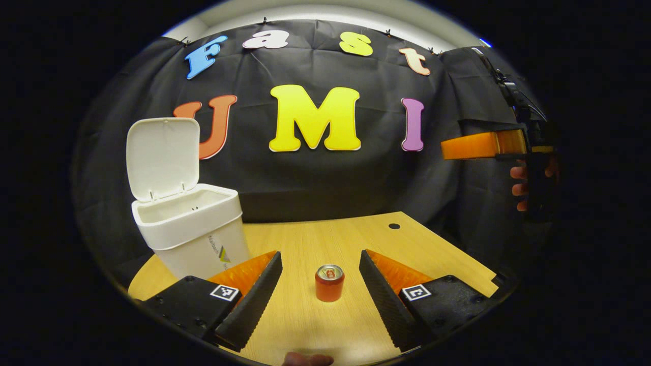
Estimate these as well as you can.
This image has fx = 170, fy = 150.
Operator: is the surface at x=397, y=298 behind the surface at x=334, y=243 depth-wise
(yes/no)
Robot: No
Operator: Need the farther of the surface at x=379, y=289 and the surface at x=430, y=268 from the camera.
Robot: For the surface at x=379, y=289 versus the surface at x=430, y=268, the deeper object is the surface at x=430, y=268.
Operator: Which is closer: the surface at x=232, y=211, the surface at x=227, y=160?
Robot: In the depth comparison of the surface at x=232, y=211 and the surface at x=227, y=160, the closer one is the surface at x=232, y=211.
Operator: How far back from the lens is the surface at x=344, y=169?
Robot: Seen from the camera, the surface at x=344, y=169 lies at a depth of 62.4 centimetres.
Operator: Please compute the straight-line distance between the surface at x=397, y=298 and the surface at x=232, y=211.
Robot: In the real scene, the surface at x=397, y=298 and the surface at x=232, y=211 are separated by 28.4 centimetres, point to point.
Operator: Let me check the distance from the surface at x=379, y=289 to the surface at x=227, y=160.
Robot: Between the surface at x=379, y=289 and the surface at x=227, y=160, the distance is 62.0 centimetres.
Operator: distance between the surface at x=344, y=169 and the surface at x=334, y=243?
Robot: The straight-line distance between the surface at x=344, y=169 and the surface at x=334, y=243 is 31.6 centimetres.
